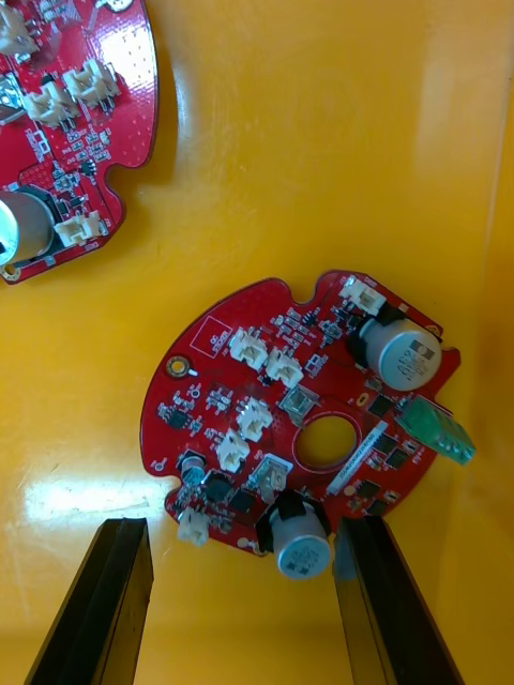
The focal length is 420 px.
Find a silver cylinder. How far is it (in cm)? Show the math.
Location: (24, 225)
Opposite edges: (27, 194), (27, 258)
Span in pixels = 258 - 194 = 64 px
Real span ≈ 1.5 cm
Depth = focal length × real span / span in pixels = 420 × 1.5 / 64 = 9.8 cm
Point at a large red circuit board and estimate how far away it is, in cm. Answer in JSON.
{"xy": [123, 36], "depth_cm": 8.9}
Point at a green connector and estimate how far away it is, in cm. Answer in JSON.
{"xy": [422, 420], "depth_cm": 11.6}
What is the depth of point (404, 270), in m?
0.117
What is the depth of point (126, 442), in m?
0.131
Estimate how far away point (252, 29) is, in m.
0.101
